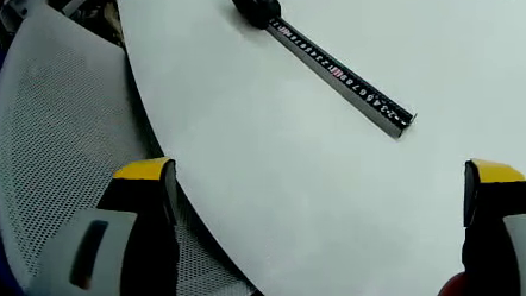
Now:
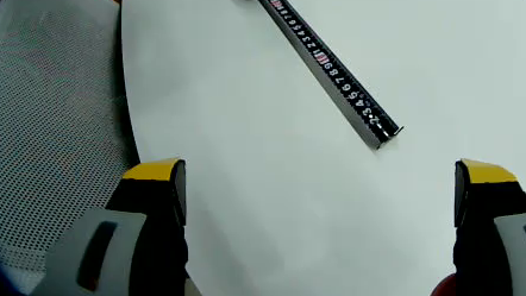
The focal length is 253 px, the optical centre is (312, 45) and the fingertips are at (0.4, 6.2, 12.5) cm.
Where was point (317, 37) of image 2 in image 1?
[327, 55]
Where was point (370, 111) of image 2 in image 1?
[387, 107]
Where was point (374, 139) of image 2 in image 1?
[394, 129]
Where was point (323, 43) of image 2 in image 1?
[334, 59]
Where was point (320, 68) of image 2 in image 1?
[338, 80]
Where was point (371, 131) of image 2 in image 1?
[391, 123]
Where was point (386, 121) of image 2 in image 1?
[401, 113]
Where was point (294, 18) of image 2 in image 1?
[304, 42]
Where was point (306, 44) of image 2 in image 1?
[320, 63]
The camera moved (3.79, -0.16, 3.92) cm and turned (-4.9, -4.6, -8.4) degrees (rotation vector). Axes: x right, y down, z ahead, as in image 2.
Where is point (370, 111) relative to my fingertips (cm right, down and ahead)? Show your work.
Same point in image 1: (387, 107)
Lens distortion: small
Corrected for the turn = (387, 107) rotated by (4.9, 4.6, 8.4) degrees = (399, 98)
Disparity in x = 399 - 370 = 29 px
Pixels from centre = 399 - 312 = 87 px
Depth = (focal length · move right - pixels from centre · move ahead) / disparity = (253 · 3.79 - 87 · 3.92) / 29 = (958.87 - 341.04) / 29 = 617.83 / 29 = 21.3 cm
Right of the camera ≈ 5.1 cm
Down from the camera ≈ 5.7 cm
Offset = (right, down, depth) - fingertips = (5.1, 5.7, 21.3) - (0.4, 6.2, 12.5) = (4.7, -0.5, 8.8) cm
If I closed now, would that point be between the fingertips? no
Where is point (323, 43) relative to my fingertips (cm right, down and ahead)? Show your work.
Same point in image 1: (334, 59)
Lens distortion: small
Corrected for the turn = (334, 59) rotated by (4.9, 4.6, 8.4) degrees = (354, 42)
Disparity in x = 354 - 323 = 31 px
Pixels from centre = 354 - 312 = 42 px
Depth = (focal length · move right - pixels from centre · move ahead) / disparity = (253 · 3.79 - 42 · 3.92) / 31 = (958.87 - 164.64) / 31 = 794.23 / 31 = 25.6 cm
Right of the camera = (x - centre x) · depth / focal length = (323 - 312) · 25.6 / 253 = 1.1 cm
Down from the camera = (y - centre y) · depth / focal length = (43 - 45) · 25.6 / 253 = -0.2 cm
Offset = (right, down, depth) - fingertips = (1.1, -0.2, 25.6) - (0.4, 6.2, 12.5) = (0.7, -6.4, 13.1) cm
If I closed now, would that point be between the fingertips? no
